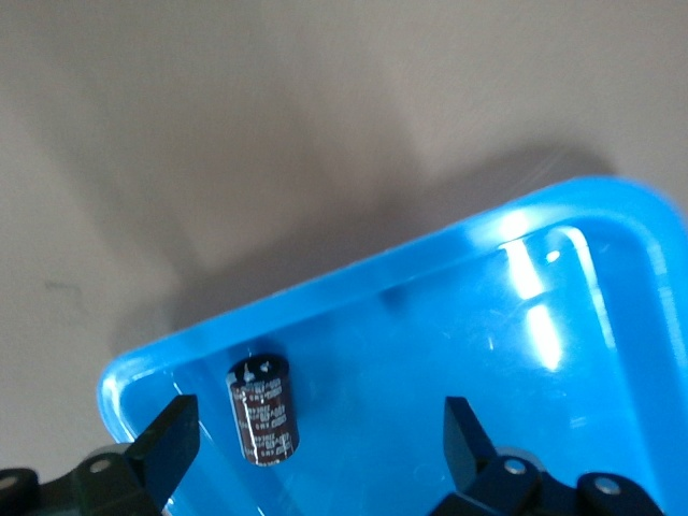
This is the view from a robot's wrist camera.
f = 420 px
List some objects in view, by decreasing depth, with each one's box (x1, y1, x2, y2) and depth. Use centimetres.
- black cylindrical capacitor: [227, 354, 299, 467], 19.0 cm
- blue plastic tray: [99, 178, 688, 516], 18.6 cm

